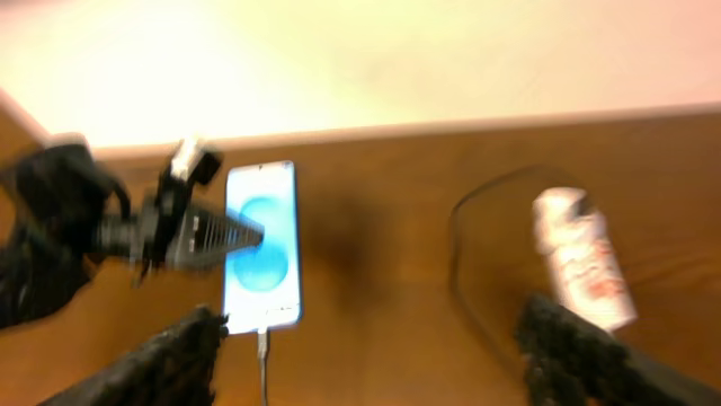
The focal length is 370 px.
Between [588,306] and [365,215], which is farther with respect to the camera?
[365,215]

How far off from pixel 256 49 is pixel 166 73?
0.220 meters

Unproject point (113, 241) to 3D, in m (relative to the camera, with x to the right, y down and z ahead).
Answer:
(-0.228, 0.038, 0.340)

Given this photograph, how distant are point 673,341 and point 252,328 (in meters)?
0.451

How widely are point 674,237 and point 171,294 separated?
0.742 m

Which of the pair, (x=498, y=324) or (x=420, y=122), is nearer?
(x=498, y=324)

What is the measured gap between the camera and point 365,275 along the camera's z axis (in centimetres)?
54.6

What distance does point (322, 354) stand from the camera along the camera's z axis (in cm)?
48.0

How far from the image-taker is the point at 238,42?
66.9cm

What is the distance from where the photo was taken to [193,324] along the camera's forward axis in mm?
84

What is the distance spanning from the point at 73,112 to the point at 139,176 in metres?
0.249

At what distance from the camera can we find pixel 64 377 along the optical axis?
0.541 meters

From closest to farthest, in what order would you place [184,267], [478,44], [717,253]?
[184,267], [717,253], [478,44]

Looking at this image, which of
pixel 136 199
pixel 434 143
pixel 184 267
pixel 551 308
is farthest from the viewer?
pixel 136 199

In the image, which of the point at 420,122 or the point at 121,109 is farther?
the point at 121,109

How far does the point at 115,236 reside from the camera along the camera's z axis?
34.1cm

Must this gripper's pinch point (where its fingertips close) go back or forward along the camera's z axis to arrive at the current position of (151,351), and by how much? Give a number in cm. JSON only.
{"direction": "back", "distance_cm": 2.3}

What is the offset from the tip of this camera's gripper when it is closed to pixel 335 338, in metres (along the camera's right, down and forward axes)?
(-0.029, 0.150, 0.396)

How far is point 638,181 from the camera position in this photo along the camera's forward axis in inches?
21.50

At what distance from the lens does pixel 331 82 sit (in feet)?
2.305

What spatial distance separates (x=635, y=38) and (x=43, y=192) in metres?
0.782

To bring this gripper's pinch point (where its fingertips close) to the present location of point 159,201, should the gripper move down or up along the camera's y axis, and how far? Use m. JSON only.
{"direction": "up", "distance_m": 0.035}

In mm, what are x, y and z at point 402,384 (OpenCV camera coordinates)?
(55, 218, 435)

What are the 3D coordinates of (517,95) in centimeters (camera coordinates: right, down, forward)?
(29.2, -19.2, 66.1)

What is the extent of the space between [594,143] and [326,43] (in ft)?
1.618

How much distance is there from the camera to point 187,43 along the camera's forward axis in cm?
68.8

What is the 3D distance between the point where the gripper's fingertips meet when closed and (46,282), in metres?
0.344
